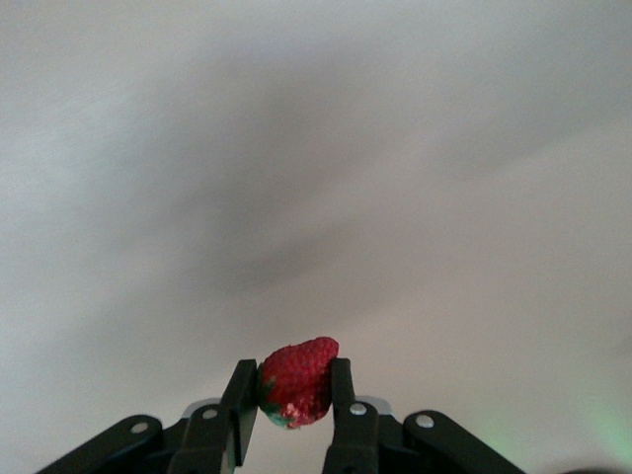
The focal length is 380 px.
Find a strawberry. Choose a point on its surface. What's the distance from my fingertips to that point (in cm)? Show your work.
Where the fingertips would meet: at (293, 377), depth ≈ 16.4 cm
Strawberry: at (295, 380), depth ≈ 14.7 cm
Ahead = object depth − fingertip depth = 14.7 − 16.4 = -1.7 cm
Right of the fingertips ≈ 0.2 cm
Down from the fingertips ≈ -0.5 cm
Straight-line distance = √(ahead² + right² + down²) = √((-1.7)² + 0.2² + (-0.5)²) = 1.8 cm
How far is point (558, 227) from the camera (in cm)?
29.8
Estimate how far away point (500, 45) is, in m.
0.23
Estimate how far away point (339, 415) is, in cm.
11.5
